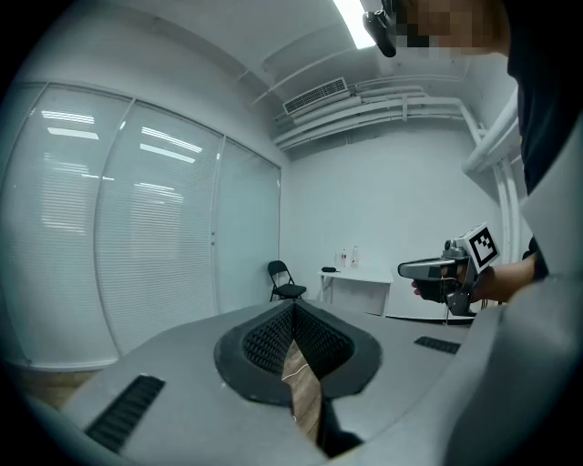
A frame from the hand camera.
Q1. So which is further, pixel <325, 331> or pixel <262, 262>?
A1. Pixel <262, 262>.

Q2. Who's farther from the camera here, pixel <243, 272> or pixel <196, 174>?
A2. Pixel <243, 272>.

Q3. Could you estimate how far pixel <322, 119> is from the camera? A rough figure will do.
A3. 5 feet.

